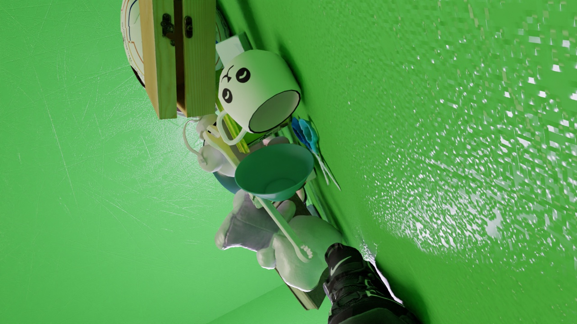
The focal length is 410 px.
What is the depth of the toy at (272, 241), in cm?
72.0
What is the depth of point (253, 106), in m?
0.617
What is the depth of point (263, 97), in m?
0.449
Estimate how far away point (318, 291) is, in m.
0.833
